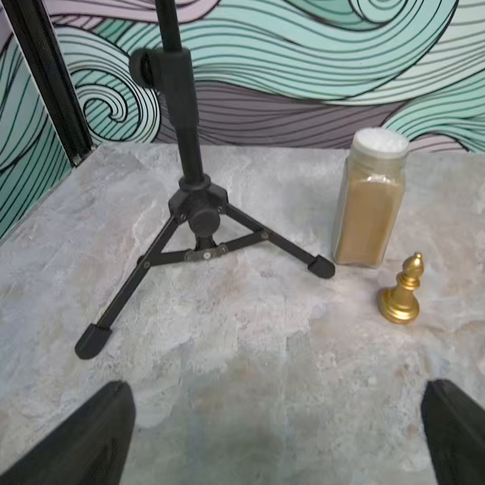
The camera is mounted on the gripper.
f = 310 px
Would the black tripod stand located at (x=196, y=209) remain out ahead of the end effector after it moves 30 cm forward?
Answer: No.
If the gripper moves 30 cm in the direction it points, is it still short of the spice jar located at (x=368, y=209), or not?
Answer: No.
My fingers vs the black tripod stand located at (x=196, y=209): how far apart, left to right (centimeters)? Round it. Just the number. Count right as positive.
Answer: -7
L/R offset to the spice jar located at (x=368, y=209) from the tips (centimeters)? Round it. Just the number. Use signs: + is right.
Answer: 7
